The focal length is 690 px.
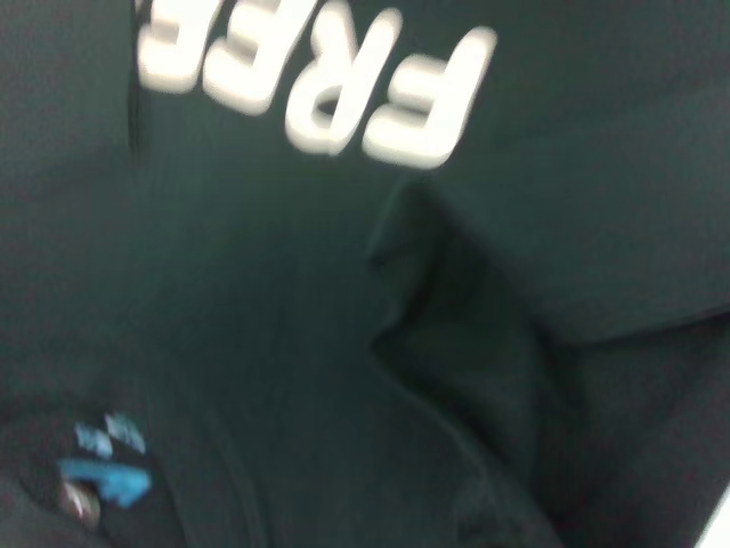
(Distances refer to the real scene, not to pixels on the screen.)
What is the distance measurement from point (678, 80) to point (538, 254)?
72 mm

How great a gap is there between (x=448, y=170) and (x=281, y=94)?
7.8 cm

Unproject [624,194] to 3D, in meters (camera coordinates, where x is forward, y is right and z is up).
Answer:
(0.223, 0.081, 0.026)

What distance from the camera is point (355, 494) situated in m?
0.23

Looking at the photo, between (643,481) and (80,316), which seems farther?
(80,316)

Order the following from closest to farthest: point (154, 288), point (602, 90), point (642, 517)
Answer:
1. point (642, 517)
2. point (602, 90)
3. point (154, 288)

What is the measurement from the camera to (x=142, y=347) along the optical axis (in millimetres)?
269

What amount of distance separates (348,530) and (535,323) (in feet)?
0.30

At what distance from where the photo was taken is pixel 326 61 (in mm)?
272

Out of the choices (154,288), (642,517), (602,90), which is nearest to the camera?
(642,517)

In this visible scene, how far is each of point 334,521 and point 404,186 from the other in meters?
0.12

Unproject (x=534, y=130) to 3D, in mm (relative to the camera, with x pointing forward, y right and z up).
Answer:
(238, 56, 50)

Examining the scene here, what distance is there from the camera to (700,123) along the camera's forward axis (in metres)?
0.22

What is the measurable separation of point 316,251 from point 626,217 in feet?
0.35

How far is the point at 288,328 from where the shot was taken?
0.822ft

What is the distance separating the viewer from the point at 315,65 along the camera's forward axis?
273 mm

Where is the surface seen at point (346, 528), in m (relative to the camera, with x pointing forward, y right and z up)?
(0.226, -0.008, -0.082)

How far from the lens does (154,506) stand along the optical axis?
0.822ft

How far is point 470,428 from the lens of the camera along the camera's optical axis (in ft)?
0.72

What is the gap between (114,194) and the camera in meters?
0.29

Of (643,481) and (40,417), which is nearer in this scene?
(643,481)

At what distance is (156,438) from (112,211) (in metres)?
0.10

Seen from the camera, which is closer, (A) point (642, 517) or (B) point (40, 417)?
(A) point (642, 517)
